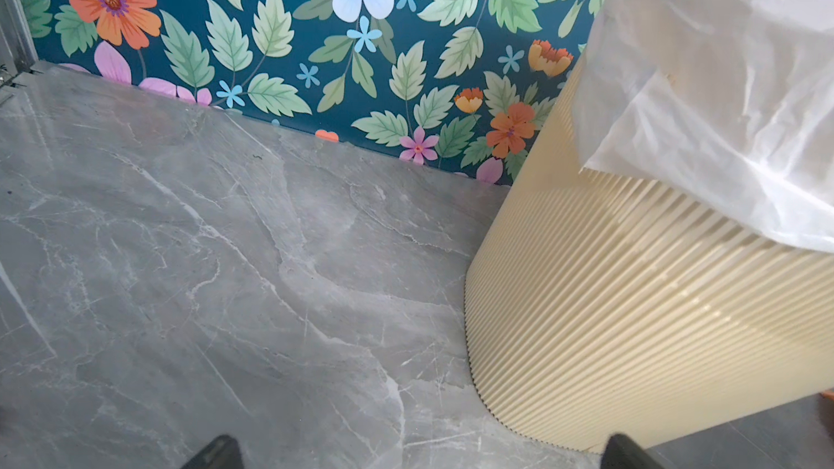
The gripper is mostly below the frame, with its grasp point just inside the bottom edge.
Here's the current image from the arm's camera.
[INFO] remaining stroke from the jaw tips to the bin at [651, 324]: 10.2 cm
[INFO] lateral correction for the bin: 12.4 cm to the right
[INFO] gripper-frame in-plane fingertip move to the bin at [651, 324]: 12.4 cm to the right; 4.3 cm down
